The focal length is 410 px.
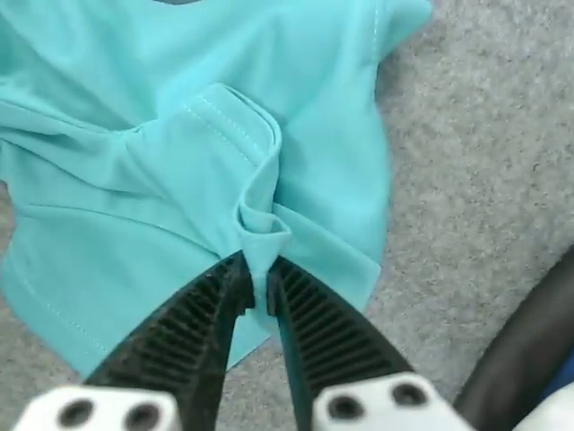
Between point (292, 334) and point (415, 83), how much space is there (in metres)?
0.135

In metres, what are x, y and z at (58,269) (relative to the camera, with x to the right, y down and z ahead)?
(-0.097, 0.026, 0.179)

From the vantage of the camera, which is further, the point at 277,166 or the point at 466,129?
the point at 466,129

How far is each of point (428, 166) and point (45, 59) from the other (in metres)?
0.170

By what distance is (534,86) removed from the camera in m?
0.189

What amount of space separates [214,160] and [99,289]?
0.257ft

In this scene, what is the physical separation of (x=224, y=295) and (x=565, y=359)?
0.189 meters

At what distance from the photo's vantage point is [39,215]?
0.173 meters

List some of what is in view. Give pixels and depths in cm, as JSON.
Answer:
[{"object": "teal shirt", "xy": [179, 180], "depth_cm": 16.7}]

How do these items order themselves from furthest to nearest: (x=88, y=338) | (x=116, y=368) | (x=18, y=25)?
(x=88, y=338) > (x=18, y=25) > (x=116, y=368)

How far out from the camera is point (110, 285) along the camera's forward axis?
7.11 inches

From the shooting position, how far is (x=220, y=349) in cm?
10.0

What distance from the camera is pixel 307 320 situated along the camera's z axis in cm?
10.3

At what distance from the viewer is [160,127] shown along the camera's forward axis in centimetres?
16.5

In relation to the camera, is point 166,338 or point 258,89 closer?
point 166,338

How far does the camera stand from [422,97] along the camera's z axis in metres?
0.186

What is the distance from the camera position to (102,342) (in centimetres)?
18.5

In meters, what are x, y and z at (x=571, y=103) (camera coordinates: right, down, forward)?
(0.137, -0.050, 0.193)
